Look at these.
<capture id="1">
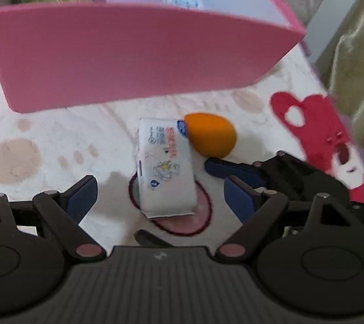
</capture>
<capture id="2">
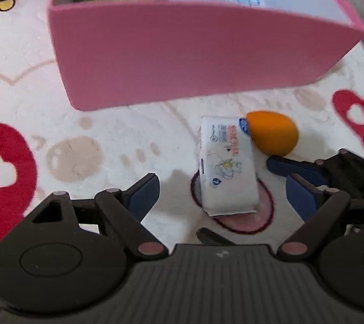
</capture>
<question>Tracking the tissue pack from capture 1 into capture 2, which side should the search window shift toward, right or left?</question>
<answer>Right.</answer>
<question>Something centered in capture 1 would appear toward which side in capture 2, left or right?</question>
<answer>Right.</answer>
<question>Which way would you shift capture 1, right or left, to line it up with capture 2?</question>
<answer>Right.</answer>
